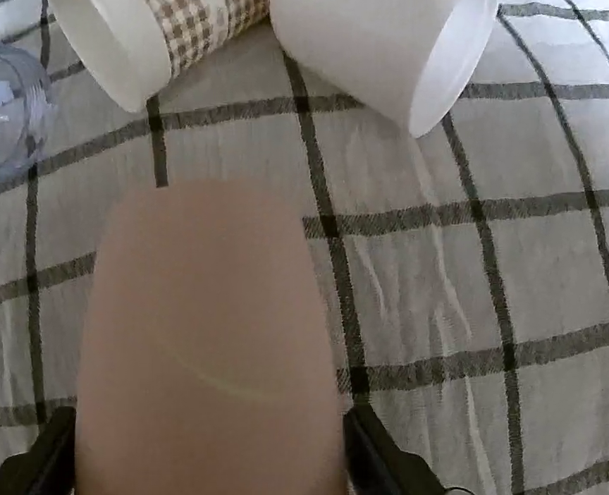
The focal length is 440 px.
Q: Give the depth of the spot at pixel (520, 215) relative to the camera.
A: 6 inches.
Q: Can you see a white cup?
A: Yes.
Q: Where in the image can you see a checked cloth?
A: (523, 251)
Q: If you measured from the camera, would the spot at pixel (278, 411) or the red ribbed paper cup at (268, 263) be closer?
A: Red ribbed paper cup not found.
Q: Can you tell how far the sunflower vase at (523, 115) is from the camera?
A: Not in this picture.
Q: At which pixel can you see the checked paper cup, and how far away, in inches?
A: (164, 3), 5 inches
